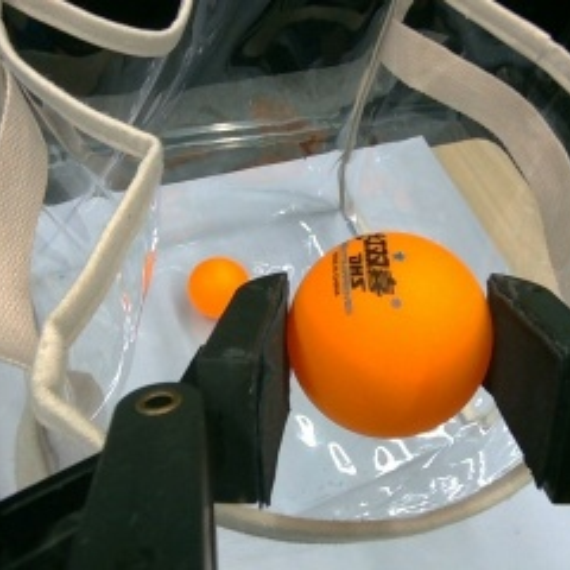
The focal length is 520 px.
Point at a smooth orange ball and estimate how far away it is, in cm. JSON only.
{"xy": [219, 276], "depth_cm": 32.8}
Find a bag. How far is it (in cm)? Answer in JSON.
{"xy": [248, 129], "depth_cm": 33.8}
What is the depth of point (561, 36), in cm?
129.8
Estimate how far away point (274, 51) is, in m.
0.28
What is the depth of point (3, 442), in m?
0.29
